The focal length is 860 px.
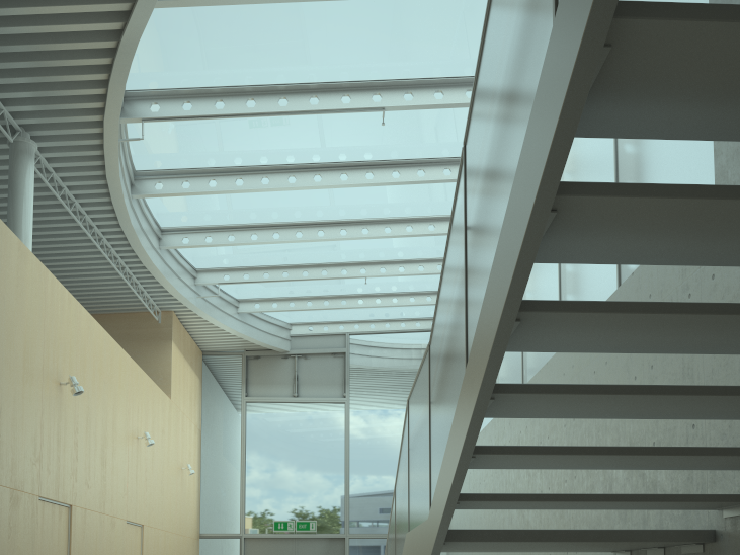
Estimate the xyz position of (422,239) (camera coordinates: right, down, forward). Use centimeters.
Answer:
(76, -51, 1306)

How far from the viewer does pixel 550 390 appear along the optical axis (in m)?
3.19

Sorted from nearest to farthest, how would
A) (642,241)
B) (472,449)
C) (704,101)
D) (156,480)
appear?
(704,101)
(642,241)
(472,449)
(156,480)

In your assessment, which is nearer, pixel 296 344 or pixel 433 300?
pixel 433 300

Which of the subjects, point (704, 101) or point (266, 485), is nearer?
point (704, 101)

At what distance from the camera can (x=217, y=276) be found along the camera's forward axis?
13.7 meters

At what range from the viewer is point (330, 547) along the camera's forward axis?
618 inches

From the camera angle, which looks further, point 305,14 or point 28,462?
point 305,14

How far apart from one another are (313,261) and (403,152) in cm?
370

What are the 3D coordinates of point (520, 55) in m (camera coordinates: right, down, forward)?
(0.43, -0.61, 2.69)

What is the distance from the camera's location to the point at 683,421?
200 inches

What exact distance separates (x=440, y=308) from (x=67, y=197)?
621 cm

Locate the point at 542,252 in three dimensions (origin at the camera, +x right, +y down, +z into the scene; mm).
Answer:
(528, -69, 2748)

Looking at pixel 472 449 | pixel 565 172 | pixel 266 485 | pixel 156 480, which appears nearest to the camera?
pixel 472 449

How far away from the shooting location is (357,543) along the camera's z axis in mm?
15681

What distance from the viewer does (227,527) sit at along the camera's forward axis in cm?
1571

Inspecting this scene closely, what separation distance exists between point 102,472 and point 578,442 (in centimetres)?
529

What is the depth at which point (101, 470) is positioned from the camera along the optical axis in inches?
370

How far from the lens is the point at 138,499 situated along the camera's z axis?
11.0m

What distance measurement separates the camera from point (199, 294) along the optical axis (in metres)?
13.8

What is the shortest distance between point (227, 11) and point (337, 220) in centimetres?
463

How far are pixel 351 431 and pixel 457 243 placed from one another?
1285 cm

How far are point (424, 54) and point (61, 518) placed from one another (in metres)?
5.46
